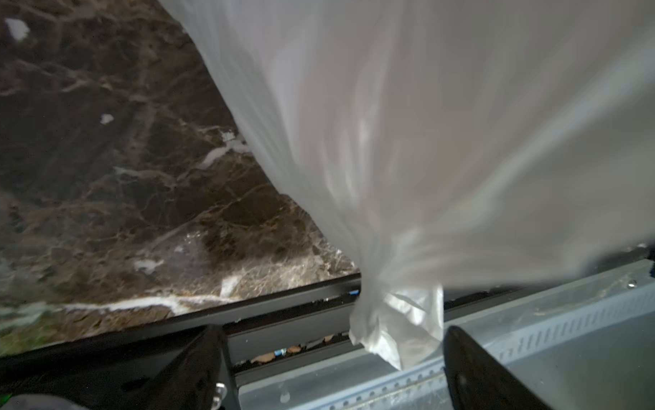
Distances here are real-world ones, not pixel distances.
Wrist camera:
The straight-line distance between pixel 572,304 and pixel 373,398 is 211 millimetres.
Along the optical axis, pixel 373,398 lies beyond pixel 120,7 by 104 millimetres.
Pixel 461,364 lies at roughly 82 millimetres from the camera.
